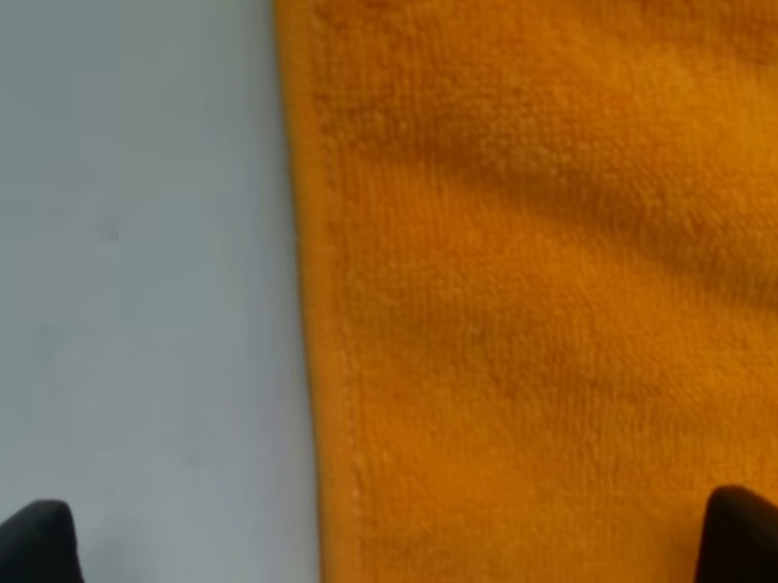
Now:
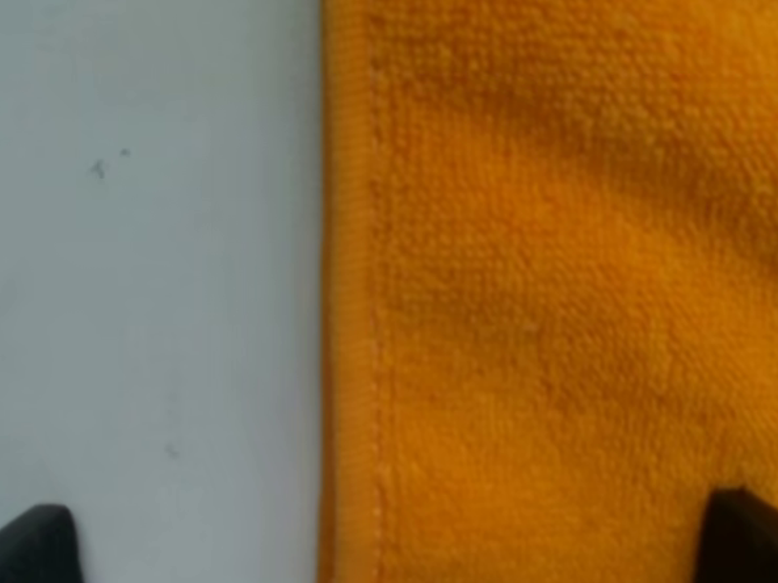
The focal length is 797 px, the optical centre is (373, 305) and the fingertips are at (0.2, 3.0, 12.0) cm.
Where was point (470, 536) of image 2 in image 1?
[437, 510]
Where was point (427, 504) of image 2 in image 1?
[398, 485]
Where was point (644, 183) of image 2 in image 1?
[556, 206]
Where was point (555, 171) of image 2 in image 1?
[481, 202]
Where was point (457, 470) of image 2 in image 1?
[423, 455]
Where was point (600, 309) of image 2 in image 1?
[529, 311]
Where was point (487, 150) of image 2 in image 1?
[422, 189]
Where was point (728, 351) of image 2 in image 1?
[645, 338]
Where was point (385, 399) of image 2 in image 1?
[356, 399]
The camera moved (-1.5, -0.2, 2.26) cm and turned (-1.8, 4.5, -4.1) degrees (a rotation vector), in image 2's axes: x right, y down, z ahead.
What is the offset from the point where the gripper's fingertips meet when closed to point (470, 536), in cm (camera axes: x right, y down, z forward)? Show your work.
Same point in image 1: (437, 510)
Lens distortion: small
Without the rotation = (437, 510) rotated by (1.8, -4.5, 4.1) degrees = (360, 485)
Parallax in x = 360 − 470 = -110 px
Pixels from centre = 360 − 373 = -13 px
Depth = (focal length × move right − pixels from centre × move ahead) ÷ parallax = (797 × (-1.5) − (-13) × 2.26) ÷ (-110) = (-1195.5 − (-29.38)) ÷ (-110) = -1166.12 ÷ (-110) = 10.6 cm
Right of the camera = (x − centre x) × depth ÷ focal length = (470 − 373) × 10.6 ÷ 797 = 1.3 cm
Down from the camera = (y − centre y) × depth ÷ focal length = (536 − 305) × 10.6 ÷ 797 = 3.1 cm
From the fingertips = (right, down, depth) − fingertips = (1.3, 3.1, 10.6) − (0.2, 3.0, 12.0) = (1.1, 0.1, -1.4) cm
Between the fingers? yes
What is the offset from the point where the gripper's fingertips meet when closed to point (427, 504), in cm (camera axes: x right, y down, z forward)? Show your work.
Same point in image 1: (398, 485)
Lens distortion: small
Without the rotation = (398, 485) rotated by (1.8, -4.5, 4.1) degrees = (323, 458)
Parallax in x = 323 − 427 = -104 px
Pixels from centre = 323 − 373 = -50 px
Depth = (focal length × move right − pixels from centre × move ahead) ÷ parallax = (797 × (-1.5) − (-50) × 2.26) ÷ (-104) = (-1195.5 − (-113)) ÷ (-104) = -1082.5 ÷ (-104) = 10.4 cm
Right of the camera = (x − centre x) × depth ÷ focal length = (427 − 373) × 10.4 ÷ 797 = 0.7 cm
Down from the camera = (y − centre y) × depth ÷ focal length = (504 − 305) × 10.4 ÷ 797 = 2.6 cm
From the fingertips = (right, down, depth) − fingertips = (0.7, 2.6, 10.4) − (0.2, 3.0, 12.0) = (0.5, -0.4, -1.6) cm
Between the fingers? yes
